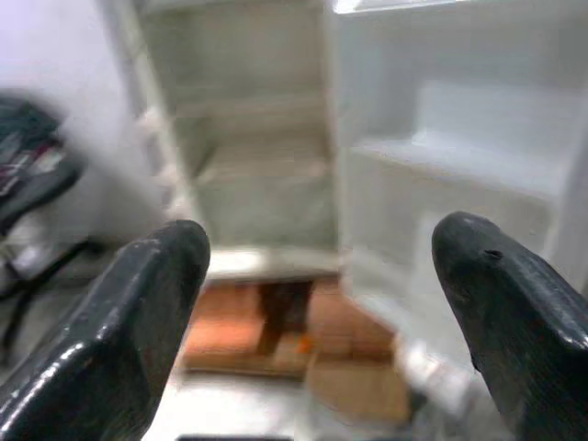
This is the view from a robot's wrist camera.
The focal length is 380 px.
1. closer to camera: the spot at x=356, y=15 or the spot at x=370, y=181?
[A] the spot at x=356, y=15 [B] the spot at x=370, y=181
A
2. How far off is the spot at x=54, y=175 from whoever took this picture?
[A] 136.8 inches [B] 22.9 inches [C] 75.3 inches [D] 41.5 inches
D
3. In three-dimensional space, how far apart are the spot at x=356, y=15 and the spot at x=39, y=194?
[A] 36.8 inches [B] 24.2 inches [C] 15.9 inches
A
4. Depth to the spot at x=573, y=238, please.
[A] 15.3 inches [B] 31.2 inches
A
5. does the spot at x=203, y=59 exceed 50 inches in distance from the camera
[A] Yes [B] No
B
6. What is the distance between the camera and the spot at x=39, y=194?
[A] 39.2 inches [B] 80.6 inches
A
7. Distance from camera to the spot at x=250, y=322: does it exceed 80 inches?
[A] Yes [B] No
B
